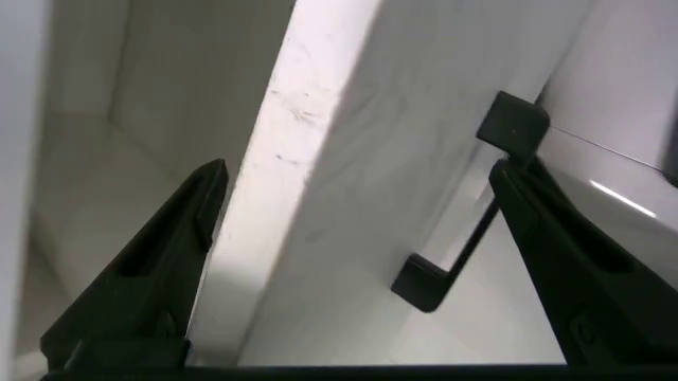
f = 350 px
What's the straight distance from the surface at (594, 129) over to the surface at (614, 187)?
I'd say 5.6 cm.
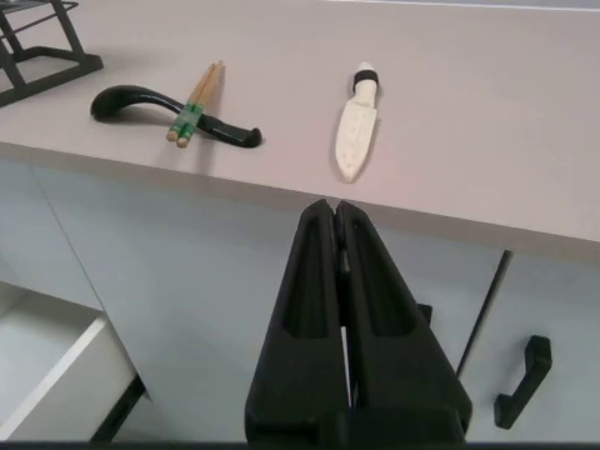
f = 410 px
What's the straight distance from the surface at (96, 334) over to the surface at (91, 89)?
I'd say 29.1 cm.
